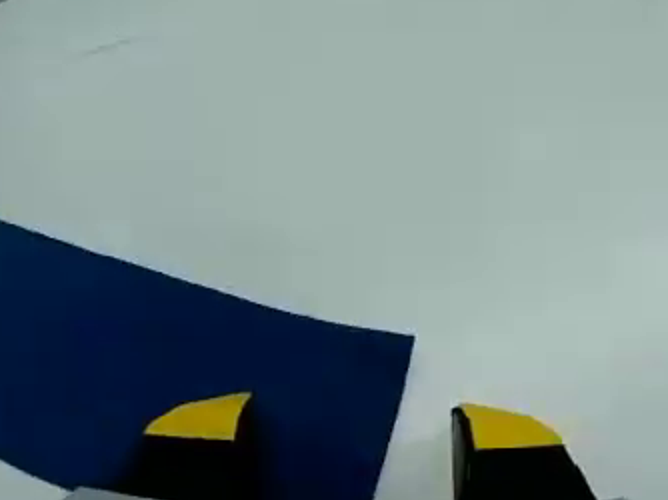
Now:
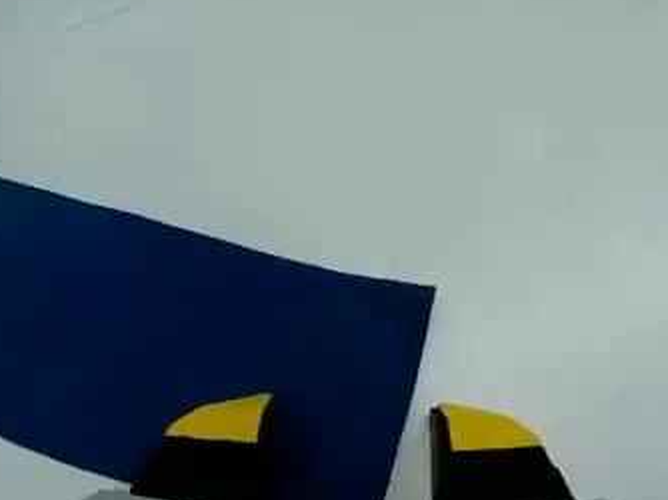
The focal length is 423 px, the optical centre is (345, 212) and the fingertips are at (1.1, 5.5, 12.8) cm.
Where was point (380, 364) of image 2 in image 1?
[360, 399]
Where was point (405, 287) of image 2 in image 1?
[385, 335]
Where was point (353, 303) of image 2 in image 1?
[336, 348]
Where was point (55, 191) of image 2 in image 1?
[59, 232]
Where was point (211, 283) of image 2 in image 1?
[204, 325]
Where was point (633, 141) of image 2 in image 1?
[630, 158]
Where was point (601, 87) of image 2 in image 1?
[597, 104]
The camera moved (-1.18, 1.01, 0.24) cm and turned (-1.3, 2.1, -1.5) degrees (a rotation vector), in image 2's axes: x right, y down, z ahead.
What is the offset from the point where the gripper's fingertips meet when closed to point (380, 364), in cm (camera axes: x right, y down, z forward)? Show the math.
In image 1: (360, 399)
Lens distortion: small
Without the rotation = (360, 399) rotated by (1.3, -2.1, 1.5) degrees = (340, 388)
Parallax in x = 340 - 380 = -40 px
Pixels from centre = 340 - 345 = -5 px
Depth = (focal length · move right - pixels from centre · move ahead) / parallax = (423 · (-1.18) - (-5) · 0.24) / (-40) = (-499.14 - (-1.2)) / (-40) = -497.94 / (-40) = 12.4 cm
Right of the camera ≈ 1.1 cm
Down from the camera ≈ 4.7 cm
Offset = (right, down, depth) - fingertips = (1.1, 4.7, 12.4) - (1.1, 5.5, 12.8) = (0.0, -0.8, -0.4) cm
Would closing now pinch that exact spot? yes
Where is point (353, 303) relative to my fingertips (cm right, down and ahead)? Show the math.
In image 1: (336, 348)
Lens distortion: small
Without the rotation = (336, 348) rotated by (1.3, -2.1, 1.5) degrees = (317, 337)
Parallax in x = 317 - 353 = -36 px
Pixels from centre = 317 - 345 = -28 px
Depth = (focal length · move right - pixels from centre · move ahead) / parallax = (423 · (-1.18) - (-28) · 0.24) / (-36) = (-499.14 - (-6.72)) / (-36) = -492.42 / (-36) = 13.7 cm
Right of the camera = (x - centre x) · depth / focal length = (353 - 345) · 13.7 / 423 = 0.3 cm
Down from the camera = (y - centre y) · depth / focal length = (303 - 212) · 13.7 / 423 = 2.9 cm
Offset = (right, down, depth) - fingertips = (0.3, 2.9, 13.7) - (1.1, 5.5, 12.8) = (-0.8, -2.6, 0.9) cm
Would closing now pinch that exact spot? no
